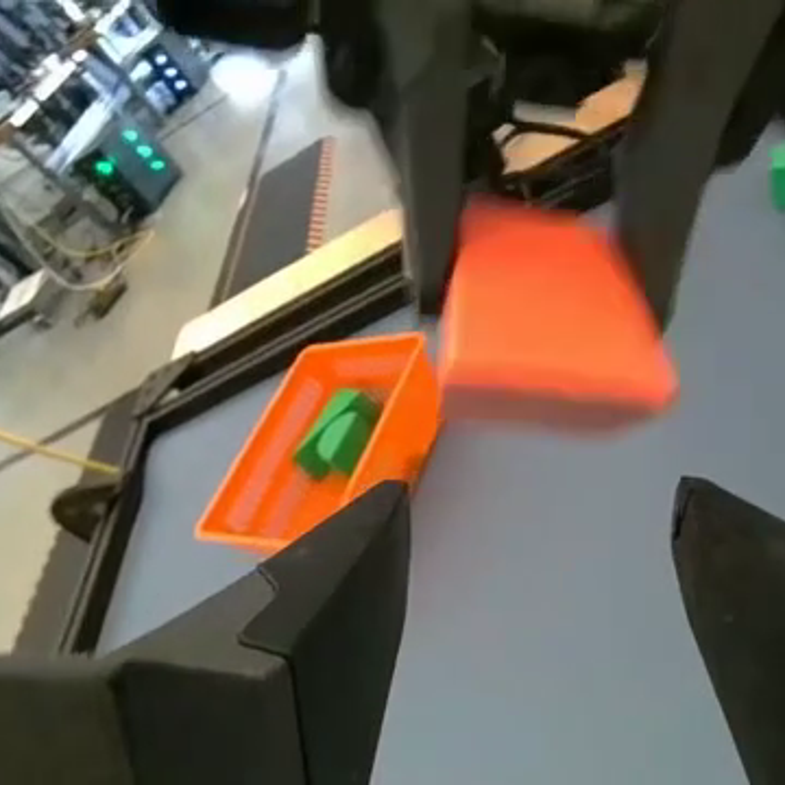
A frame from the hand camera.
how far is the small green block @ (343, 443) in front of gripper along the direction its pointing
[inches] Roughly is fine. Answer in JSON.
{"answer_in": 13}
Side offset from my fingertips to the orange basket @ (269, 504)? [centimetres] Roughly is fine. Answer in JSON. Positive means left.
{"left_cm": 15}
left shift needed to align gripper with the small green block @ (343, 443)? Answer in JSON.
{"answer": true}
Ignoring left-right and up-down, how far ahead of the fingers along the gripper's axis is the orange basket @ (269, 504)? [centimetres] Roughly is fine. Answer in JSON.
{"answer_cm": 31}
